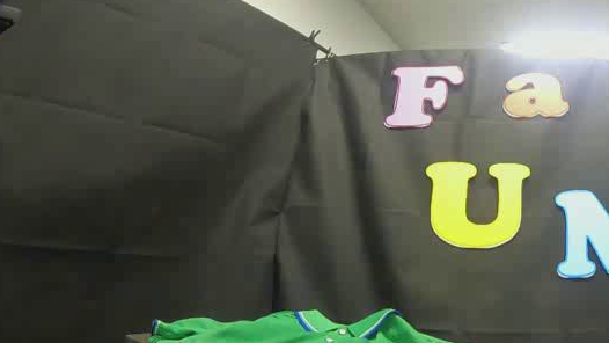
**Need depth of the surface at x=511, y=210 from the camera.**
Approx. 100.6 cm.

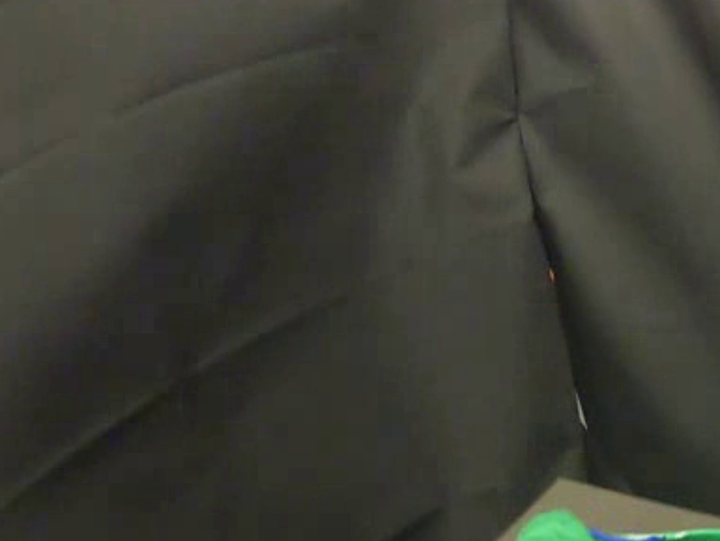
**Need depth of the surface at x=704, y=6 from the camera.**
Approx. 65.2 cm.

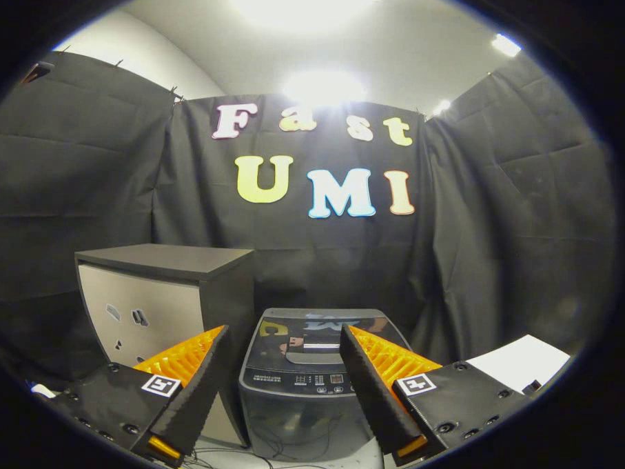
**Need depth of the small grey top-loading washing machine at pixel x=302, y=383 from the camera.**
Approx. 32.7 cm.

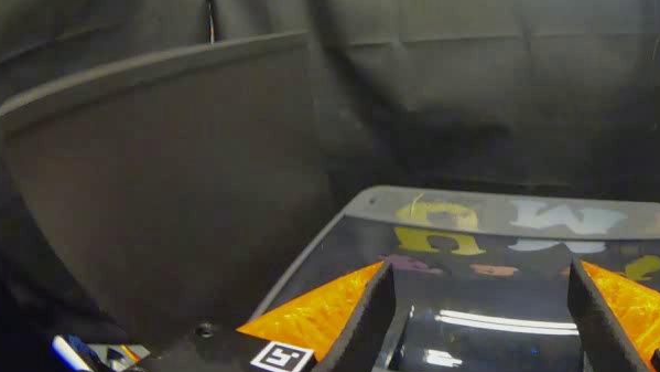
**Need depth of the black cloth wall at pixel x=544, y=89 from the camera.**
Approx. 66.8 cm.

